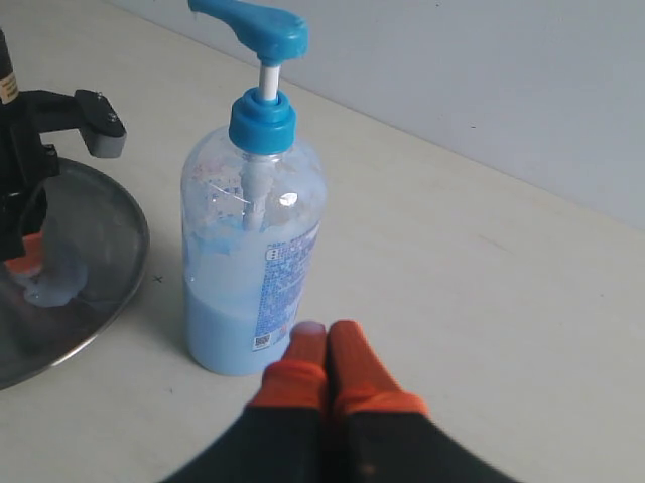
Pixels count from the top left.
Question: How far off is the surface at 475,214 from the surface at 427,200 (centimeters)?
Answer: 5.5 centimeters or so.

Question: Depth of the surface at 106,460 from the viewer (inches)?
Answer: It's 12.7 inches away.

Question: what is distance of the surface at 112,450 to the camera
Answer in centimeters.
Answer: 32.7 centimeters or so.

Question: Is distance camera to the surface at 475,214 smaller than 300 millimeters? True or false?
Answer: False

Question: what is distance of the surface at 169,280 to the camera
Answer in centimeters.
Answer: 42.8 centimeters or so.

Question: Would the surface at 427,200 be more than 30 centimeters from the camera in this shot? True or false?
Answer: True

